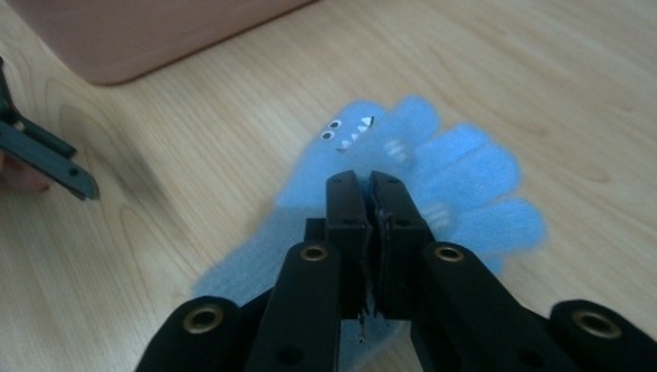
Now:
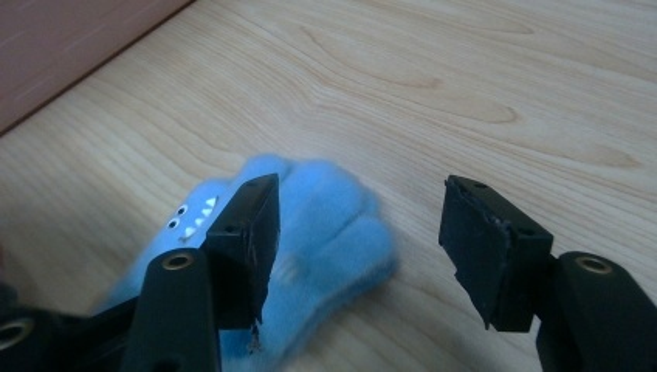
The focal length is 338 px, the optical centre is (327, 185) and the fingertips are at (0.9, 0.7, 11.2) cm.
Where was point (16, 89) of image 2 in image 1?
[185, 34]
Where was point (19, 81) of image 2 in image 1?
[190, 28]
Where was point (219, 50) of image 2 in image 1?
[356, 47]
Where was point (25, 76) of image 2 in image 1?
[195, 25]
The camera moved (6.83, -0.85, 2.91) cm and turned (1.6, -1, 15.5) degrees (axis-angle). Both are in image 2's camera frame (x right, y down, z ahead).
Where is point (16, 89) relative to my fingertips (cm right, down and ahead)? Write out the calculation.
Same point in image 1: (185, 34)
Lens distortion: small
Corrected for the turn = (185, 34) rotated by (-1.6, 1, -15.5) degrees = (160, 88)
Parallax in x = 160 - 16 = 144 px
Pixels from centre = 160 - 327 = -167 px
Depth = (focal length × move right - pixels from centre × move ahead) / parallax = (338 × 6.83 - (-167) × 2.91) / 144 = (2308.54 - (-485.97)) / 144 = 2794.51 / 144 = 19.4 cm
Right of the camera ≈ -18.1 cm
Down from the camera ≈ -5.6 cm
Offset = (right, down, depth) - fingertips = (-18.1, -5.6, 19.4) - (0.9, 0.7, 11.2) = (-19.0, -6.3, 8.2) cm
Is that point where the fingertips would close? no
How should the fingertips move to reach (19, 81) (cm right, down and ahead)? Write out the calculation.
Same point in image 1: (190, 28)
Lens distortion: small
Corrected for the turn = (190, 28) rotated by (-1.6, 1, -15.5) degrees = (163, 81)
Parallax in x = 163 - 19 = 144 px
Pixels from centre = 163 - 327 = -164 px
Depth = (focal length × move right - pixels from centre × move ahead) / parallax = (338 × 6.83 - (-164) × 2.91) / 144 = (2308.54 - (-477.24)) / 144 = 2785.78 / 144 = 19.3 cm
Right of the camera ≈ -17.8 cm
Down from the camera ≈ -6.0 cm
Offset = (right, down, depth) - fingertips = (-17.8, -6.0, 19.3) - (0.9, 0.7, 11.2) = (-18.7, -6.7, 8.1) cm
Is that point where the fingertips would close? no
